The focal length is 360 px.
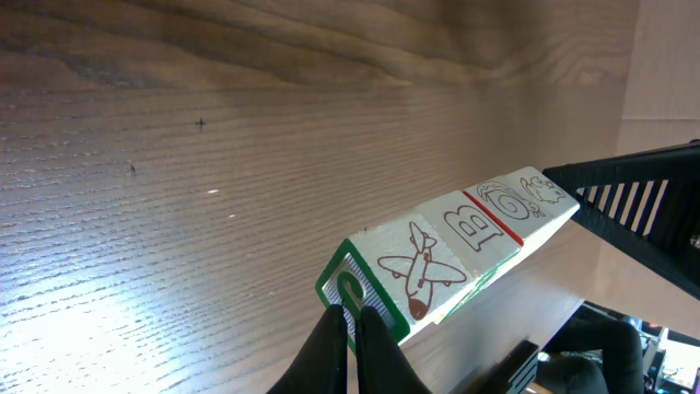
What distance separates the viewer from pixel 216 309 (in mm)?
200

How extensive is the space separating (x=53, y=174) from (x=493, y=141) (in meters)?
0.36

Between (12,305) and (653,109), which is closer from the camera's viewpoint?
(12,305)

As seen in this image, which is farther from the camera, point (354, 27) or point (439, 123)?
point (439, 123)

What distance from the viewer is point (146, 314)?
0.18 meters

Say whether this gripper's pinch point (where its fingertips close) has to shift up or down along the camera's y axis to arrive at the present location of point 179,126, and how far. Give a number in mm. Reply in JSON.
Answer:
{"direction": "up", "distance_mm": 68}

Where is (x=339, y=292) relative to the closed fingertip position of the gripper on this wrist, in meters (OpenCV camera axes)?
(-0.003, -0.007, 0.007)

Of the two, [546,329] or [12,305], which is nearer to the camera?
[12,305]

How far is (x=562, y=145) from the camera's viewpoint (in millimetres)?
517

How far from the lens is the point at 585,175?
162 millimetres

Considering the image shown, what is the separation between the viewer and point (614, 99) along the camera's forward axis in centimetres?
65.5

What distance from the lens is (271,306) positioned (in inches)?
8.90

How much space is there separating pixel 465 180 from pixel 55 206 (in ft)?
1.03

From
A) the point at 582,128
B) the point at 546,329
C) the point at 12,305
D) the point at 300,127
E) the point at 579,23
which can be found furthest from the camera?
the point at 546,329

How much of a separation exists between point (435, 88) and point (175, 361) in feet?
0.88

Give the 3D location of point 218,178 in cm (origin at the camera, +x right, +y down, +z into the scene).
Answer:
(-7.1, -1.0, 18.8)

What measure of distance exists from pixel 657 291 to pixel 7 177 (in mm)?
1005

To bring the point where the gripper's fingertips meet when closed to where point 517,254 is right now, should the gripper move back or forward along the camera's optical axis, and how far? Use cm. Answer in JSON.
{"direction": "forward", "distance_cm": 2.5}

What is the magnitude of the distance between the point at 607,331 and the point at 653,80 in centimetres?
157.4

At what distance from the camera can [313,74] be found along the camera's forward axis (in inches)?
8.50

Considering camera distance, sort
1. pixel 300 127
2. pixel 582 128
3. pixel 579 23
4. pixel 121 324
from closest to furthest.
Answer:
1. pixel 121 324
2. pixel 300 127
3. pixel 579 23
4. pixel 582 128

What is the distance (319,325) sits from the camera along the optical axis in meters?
0.08

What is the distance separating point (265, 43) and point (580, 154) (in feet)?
1.89

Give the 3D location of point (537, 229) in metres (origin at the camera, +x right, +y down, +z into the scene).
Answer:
(0.068, 0.012, 0.130)

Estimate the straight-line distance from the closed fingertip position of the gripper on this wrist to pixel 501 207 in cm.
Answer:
7.5

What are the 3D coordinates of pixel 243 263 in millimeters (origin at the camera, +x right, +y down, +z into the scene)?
(-64, 38, 207)

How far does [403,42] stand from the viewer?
26.1cm
